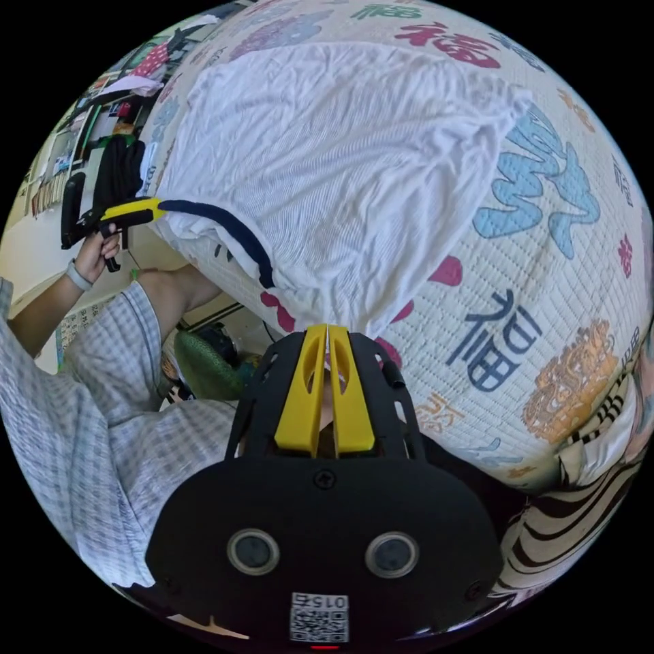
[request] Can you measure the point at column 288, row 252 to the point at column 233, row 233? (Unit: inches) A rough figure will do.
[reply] 3 inches
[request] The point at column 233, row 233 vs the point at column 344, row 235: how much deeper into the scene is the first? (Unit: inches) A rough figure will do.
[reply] 1 inch
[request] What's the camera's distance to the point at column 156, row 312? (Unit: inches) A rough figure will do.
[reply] 10 inches
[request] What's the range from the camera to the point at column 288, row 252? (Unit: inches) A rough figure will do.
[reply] 6 inches
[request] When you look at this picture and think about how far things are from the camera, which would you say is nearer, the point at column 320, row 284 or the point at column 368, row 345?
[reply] the point at column 368, row 345
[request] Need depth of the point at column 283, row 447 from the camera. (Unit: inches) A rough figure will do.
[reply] 2 inches
